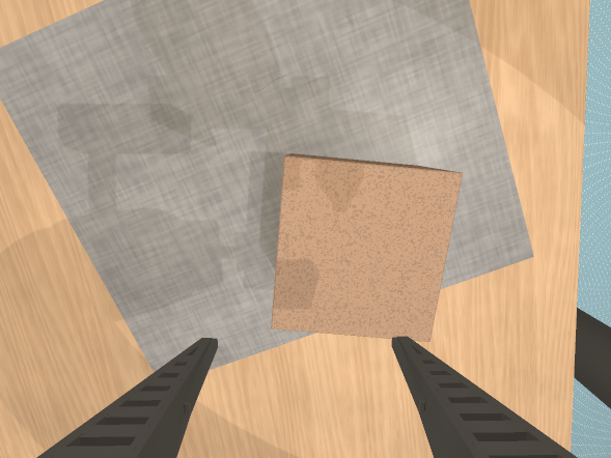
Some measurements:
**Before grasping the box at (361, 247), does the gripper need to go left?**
No.

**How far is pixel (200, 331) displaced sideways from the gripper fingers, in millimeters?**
97 millimeters left.

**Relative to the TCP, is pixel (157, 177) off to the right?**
No.

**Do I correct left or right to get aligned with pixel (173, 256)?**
Left.

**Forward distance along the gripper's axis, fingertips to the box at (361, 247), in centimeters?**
7.5 centimeters.

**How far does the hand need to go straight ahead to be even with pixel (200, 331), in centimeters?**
14.8 centimeters.

